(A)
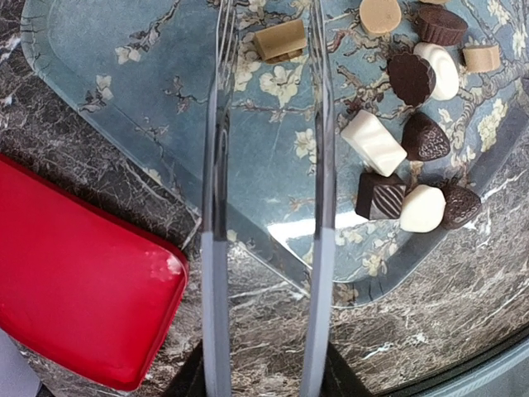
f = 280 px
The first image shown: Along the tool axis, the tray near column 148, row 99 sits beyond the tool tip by 88 millimeters.
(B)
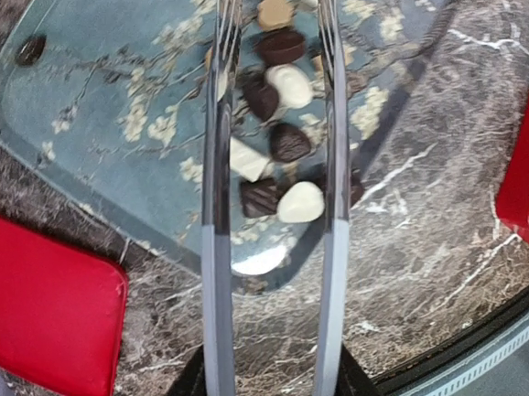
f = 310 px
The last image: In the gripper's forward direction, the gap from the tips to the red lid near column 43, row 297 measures 105 millimeters.
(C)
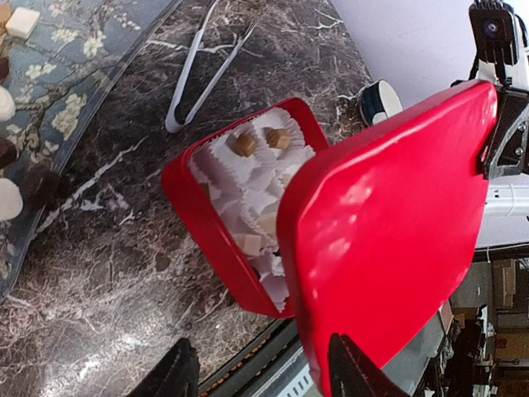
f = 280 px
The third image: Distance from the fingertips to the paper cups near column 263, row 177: 238 millimeters.
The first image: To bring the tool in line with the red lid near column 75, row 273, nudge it left.
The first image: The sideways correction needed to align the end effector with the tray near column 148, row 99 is 62 millimeters left.
